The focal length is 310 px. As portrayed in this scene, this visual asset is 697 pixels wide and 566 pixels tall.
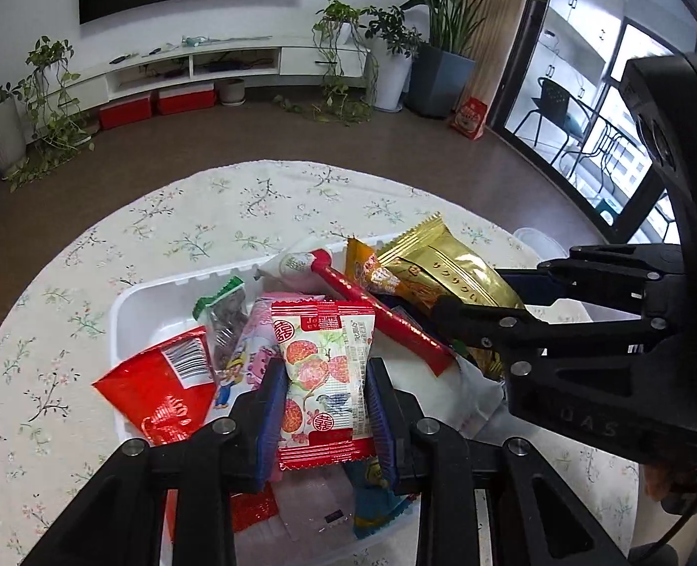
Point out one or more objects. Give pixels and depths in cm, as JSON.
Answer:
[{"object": "red foil bag", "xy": [156, 394], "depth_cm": 12.5}, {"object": "long red stick packet", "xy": [385, 319], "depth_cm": 15.6}, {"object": "white plastic tray", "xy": [136, 314], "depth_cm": 17.6}, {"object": "strawberry-print candy packet", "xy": [322, 369], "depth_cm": 12.0}]

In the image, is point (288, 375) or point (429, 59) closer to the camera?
point (288, 375)

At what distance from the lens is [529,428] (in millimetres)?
184

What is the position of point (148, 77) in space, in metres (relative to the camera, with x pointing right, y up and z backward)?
(-1.096, 1.184, -1.182)

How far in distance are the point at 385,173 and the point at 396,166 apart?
10.3cm

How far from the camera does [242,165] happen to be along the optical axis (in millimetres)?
313

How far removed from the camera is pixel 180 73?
4.022 ft

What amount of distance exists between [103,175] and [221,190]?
119.0 centimetres

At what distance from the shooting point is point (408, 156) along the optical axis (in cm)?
142.0

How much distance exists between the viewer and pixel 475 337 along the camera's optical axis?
0.119m

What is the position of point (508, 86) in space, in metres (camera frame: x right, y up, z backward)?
(1.277, 1.528, -1.819)

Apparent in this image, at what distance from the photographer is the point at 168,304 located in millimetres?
190

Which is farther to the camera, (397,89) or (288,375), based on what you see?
(397,89)

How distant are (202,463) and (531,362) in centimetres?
10.3

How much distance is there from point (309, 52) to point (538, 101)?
1.810 metres

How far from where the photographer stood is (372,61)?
1478 mm

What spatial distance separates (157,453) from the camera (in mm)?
63

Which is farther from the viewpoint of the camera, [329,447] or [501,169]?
[501,169]
